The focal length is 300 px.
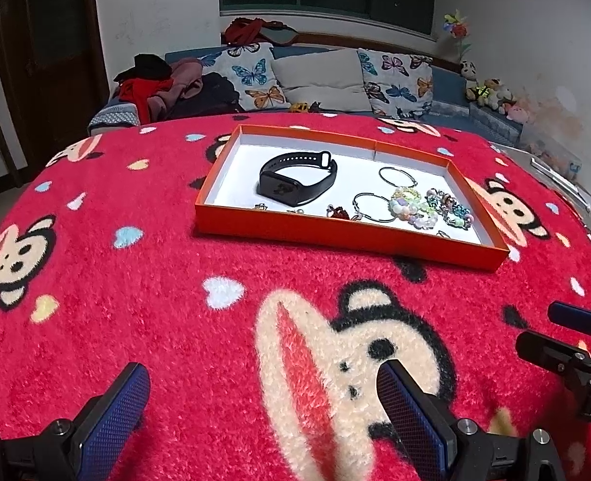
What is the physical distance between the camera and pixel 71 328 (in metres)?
0.172

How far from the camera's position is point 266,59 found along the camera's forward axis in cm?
156.9

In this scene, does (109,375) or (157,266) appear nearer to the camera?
(109,375)

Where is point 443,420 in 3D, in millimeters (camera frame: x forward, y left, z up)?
(65, -43, -47)

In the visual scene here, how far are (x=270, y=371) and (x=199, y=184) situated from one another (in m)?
0.230

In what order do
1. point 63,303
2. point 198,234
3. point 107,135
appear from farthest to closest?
1. point 107,135
2. point 198,234
3. point 63,303

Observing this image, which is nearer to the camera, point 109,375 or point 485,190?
point 109,375

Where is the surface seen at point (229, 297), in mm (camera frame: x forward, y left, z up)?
(209, 47, -40)

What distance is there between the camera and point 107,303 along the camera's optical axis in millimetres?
194

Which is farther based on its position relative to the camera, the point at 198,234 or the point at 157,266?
the point at 198,234

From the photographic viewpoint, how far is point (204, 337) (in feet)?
0.601

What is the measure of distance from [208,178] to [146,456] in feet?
0.775

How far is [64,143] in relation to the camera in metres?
1.755

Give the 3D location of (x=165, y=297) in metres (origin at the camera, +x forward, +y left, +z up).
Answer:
(0.203, 0.096, -0.041)

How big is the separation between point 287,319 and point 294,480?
0.107 m

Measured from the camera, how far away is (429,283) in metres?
0.241

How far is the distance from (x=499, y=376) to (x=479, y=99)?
2.457 meters

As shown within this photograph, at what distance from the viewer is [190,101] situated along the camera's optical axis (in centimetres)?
133.7

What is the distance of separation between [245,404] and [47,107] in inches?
100.46

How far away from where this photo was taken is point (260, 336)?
7.40 inches

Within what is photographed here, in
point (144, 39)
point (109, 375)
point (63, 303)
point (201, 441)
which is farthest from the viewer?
point (144, 39)

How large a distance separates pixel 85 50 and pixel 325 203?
2.280m

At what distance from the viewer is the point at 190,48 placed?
5.260 ft
